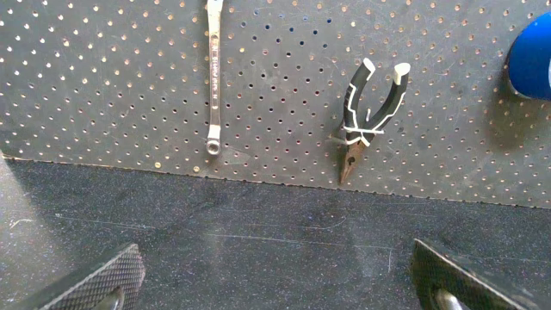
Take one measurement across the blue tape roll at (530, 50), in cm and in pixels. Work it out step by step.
True size ≈ 7.4 cm
Opposite edges: (529, 25), (529, 96)
Size in the image = 96 − 25 = 71 px
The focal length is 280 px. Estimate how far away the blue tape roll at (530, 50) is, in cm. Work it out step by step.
Distance = focal length × true size ÷ size in the image = 280 × 7.4 ÷ 71 = 29.2 cm
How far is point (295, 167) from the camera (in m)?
0.371
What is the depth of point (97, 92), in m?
0.328
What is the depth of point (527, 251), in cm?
32.1
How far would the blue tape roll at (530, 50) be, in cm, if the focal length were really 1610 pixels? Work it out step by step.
Distance = focal length × true size ÷ size in the image = 1610 × 7.4 ÷ 71 = 167.8 cm
